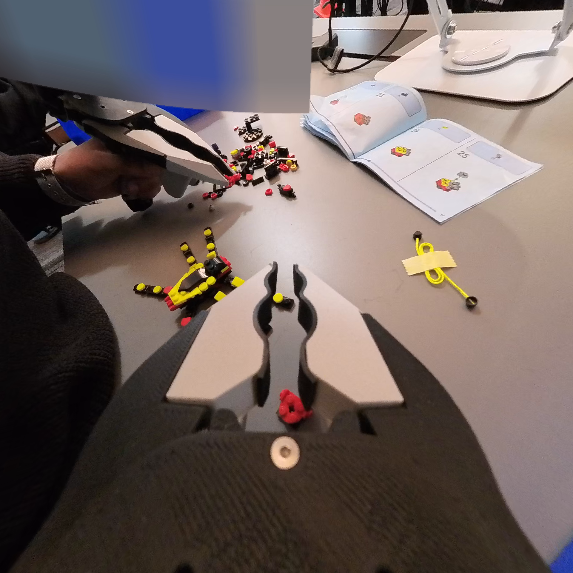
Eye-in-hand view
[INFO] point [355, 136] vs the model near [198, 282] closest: the model near [198, 282]
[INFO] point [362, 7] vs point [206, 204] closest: point [206, 204]
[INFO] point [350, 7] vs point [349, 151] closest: point [349, 151]
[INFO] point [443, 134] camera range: 9.9 inches
